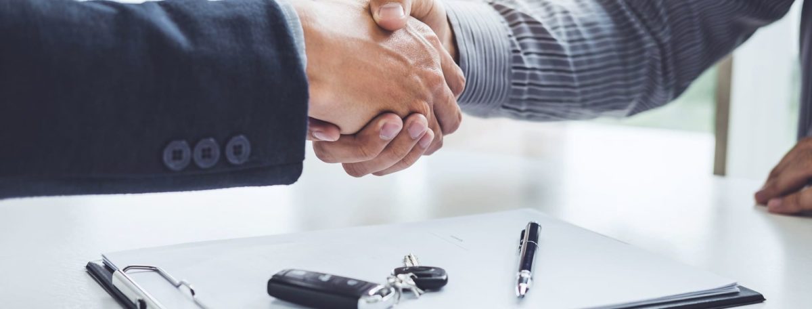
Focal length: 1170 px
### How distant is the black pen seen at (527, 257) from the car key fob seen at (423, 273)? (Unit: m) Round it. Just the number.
0.12

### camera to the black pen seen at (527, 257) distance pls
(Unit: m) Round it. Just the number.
1.08

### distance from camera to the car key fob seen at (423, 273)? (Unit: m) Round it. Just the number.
1.01

